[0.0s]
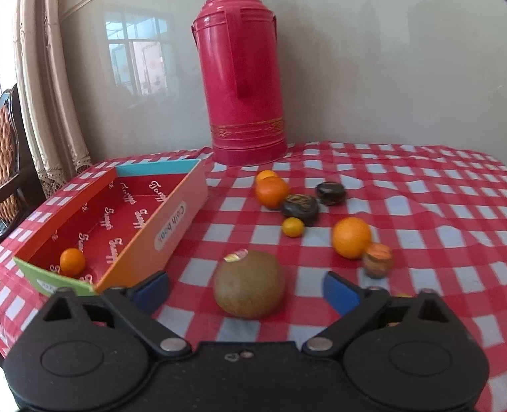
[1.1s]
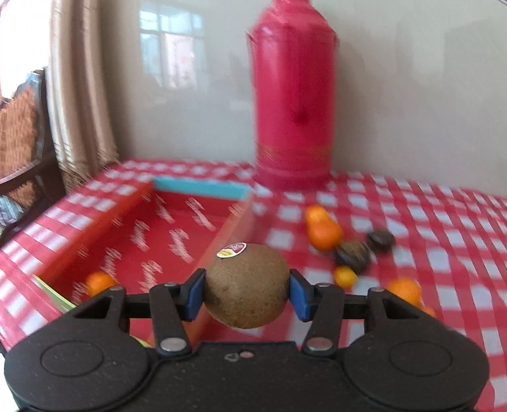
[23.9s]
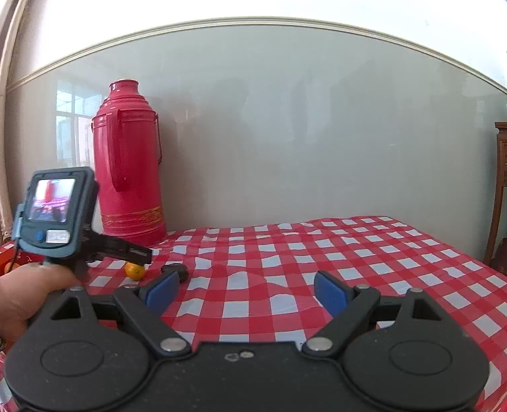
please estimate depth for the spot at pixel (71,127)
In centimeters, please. 53.4 centimetres
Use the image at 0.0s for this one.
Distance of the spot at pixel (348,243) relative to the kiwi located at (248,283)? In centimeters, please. 9.8 centimetres
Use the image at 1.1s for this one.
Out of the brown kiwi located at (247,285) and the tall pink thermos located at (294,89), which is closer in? The brown kiwi
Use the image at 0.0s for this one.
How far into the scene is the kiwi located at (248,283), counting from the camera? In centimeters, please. 16.7 centimetres
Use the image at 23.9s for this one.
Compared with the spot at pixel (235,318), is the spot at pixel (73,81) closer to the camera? No
